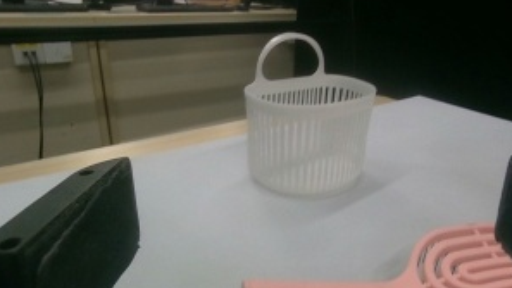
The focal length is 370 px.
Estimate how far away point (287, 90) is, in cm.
39.9
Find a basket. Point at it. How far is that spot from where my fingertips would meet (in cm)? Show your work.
Where the fingertips would meet: pixel (311, 168), depth ≈ 11.2 cm
Basket: pixel (309, 111), depth ≈ 31.4 cm
Ahead = object depth − fingertip depth = 31.4 − 11.2 = 20.2 cm
Right of the fingertips ≈ 1.7 cm
Down from the fingertips ≈ -3.6 cm
Total distance = √(ahead² + right² + down²) = √(20.2² + 1.7² + (-3.6)²) = 20.6 cm
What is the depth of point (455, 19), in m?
1.137
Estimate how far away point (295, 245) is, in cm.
29.2
